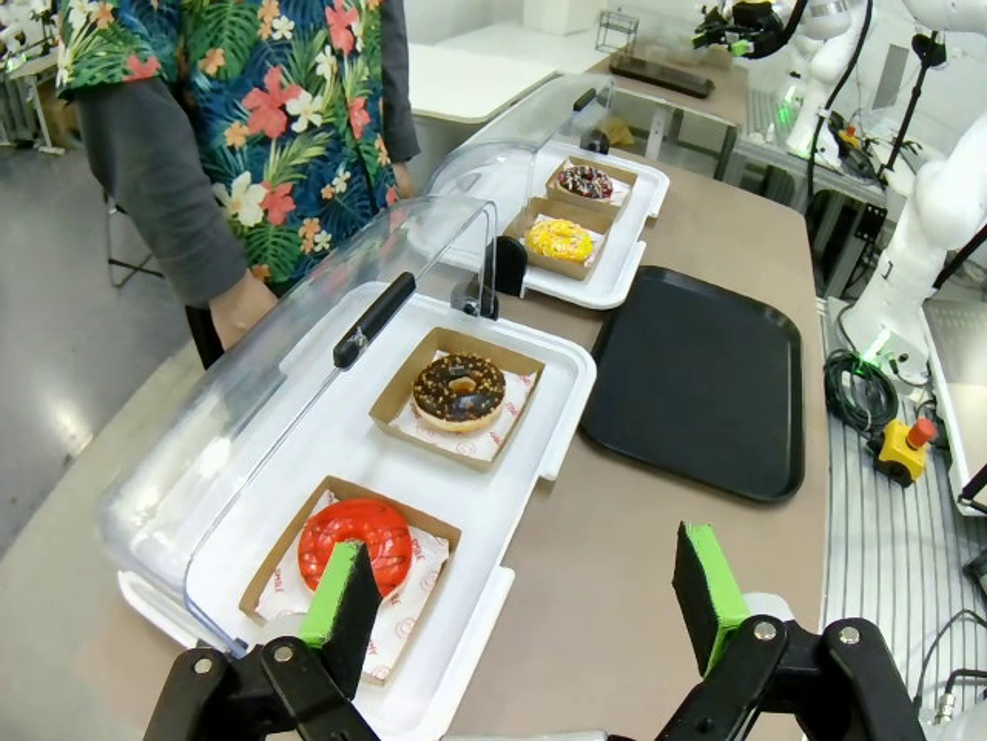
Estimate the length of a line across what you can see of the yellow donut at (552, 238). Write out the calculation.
True size ≈ 8.9 cm
Edges: (528, 234), (592, 244)
Apparent size = √((592 - 528)² + (244 - 234)²) = 65 px
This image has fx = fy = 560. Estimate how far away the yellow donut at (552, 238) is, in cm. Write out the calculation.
Depth = focal length · true size / apparent size = 560 · 8.9 / 65 = 76.7 cm
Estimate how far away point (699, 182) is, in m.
0.99
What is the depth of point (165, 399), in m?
1.53
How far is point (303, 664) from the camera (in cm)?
9.0
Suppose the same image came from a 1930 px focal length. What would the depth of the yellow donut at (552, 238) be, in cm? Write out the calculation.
Depth = focal length · true size / apparent size = 1930 · 8.9 / 65 = 264.3 cm
